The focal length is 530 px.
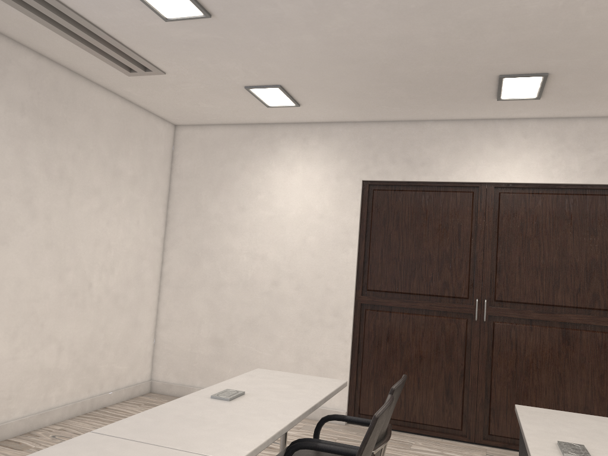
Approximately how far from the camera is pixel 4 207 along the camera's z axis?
3.84 metres

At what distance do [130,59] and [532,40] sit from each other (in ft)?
9.45

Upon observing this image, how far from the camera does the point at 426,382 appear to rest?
4832 mm

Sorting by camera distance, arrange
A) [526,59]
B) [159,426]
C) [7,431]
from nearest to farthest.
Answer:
[159,426] → [526,59] → [7,431]

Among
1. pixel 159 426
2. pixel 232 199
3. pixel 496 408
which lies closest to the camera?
pixel 159 426

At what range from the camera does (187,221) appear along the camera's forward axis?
5.74m

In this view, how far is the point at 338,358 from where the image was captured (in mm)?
5063

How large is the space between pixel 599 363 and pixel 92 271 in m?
4.46

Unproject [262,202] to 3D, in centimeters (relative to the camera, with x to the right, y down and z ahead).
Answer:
(-44, -26, 548)

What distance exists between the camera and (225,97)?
480 centimetres

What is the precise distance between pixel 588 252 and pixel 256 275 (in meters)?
3.07

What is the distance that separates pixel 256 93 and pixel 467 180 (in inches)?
81.6

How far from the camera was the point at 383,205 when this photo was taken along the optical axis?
513 cm

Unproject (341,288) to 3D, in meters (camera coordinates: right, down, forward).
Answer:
(0.36, 0.59, 5.12)

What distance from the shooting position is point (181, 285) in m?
5.67

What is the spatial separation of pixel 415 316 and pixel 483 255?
0.83 m

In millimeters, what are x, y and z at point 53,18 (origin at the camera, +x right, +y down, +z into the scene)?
(-1627, -1362, 3414)

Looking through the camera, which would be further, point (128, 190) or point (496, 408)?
point (128, 190)

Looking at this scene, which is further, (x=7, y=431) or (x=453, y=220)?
(x=453, y=220)

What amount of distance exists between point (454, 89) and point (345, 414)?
3.06m

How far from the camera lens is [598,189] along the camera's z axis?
4563 millimetres

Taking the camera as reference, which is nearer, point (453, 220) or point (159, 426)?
point (159, 426)

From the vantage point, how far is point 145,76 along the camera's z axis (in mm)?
4415
